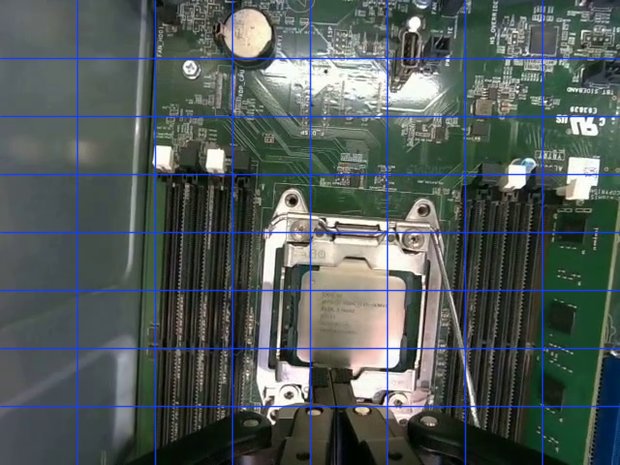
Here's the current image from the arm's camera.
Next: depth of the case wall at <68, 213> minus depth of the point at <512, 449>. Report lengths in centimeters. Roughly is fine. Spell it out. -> Three centimetres
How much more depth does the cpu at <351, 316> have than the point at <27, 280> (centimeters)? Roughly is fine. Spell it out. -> Six centimetres
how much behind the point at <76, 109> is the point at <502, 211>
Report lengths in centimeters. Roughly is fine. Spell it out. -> Four centimetres
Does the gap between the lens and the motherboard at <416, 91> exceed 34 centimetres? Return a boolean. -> False
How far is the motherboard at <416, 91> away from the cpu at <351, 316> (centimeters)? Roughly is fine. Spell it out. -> Ten centimetres
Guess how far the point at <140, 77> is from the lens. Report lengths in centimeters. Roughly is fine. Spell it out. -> Sixteen centimetres
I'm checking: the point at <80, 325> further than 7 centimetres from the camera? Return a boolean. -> True
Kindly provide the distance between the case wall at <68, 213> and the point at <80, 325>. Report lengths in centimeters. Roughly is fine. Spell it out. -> Four centimetres
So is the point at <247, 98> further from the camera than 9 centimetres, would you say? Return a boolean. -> True
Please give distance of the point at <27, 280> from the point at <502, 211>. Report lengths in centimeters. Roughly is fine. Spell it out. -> Seventeen centimetres
